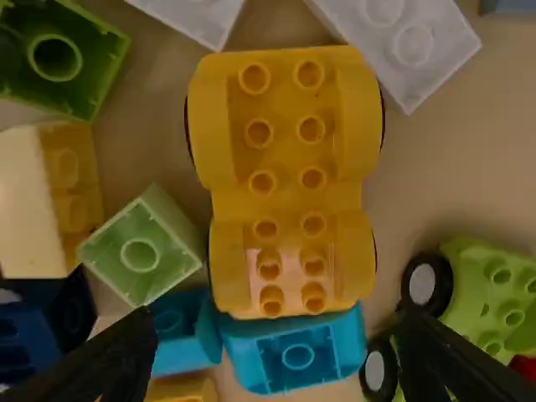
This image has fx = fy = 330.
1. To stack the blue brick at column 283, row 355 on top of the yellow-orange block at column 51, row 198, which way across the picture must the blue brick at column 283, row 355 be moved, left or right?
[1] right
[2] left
[2] left
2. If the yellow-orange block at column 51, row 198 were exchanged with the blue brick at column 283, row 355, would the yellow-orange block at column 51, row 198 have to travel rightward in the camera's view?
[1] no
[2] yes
[2] yes
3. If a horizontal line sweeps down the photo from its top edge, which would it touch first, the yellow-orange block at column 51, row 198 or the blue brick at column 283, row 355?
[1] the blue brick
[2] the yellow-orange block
[2] the yellow-orange block
